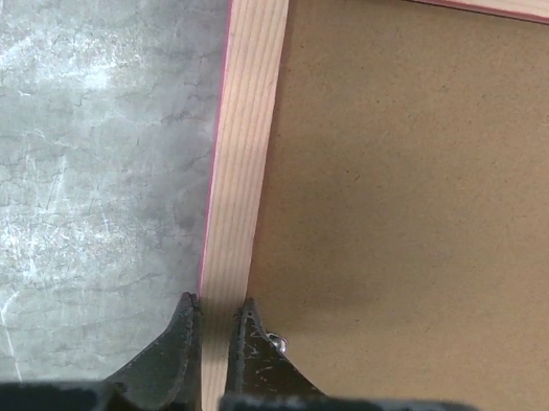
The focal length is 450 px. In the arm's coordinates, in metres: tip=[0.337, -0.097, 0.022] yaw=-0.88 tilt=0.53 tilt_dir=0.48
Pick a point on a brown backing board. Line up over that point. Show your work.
Brown backing board: pixel (469, 278)
Spot straight below the gripper: (223, 291)
Error right in the picture ≈ 0.089 m
Error up in the picture ≈ 0.004 m
Picture right, in the arm's axes = (cos(yaw), sin(yaw)) = (cos(-0.88), sin(-0.88)) = (0.637, -0.771)
Picture up, in the arm's axes = (-sin(yaw), cos(yaw)) = (0.771, 0.637)
Move = error right · picture right + error up · picture up = 0.089 · (0.637, -0.771) + 0.004 · (0.771, 0.637) = (0.060, -0.066) m
New position = tip + move = (0.337, -0.097) + (0.060, -0.066) = (0.397, -0.163) m
Length of the move = √(0.060² + (-0.066)²) = 0.089 m
Already lined up (within 0.02 m)? 0.089 ≥ 0.02, so no
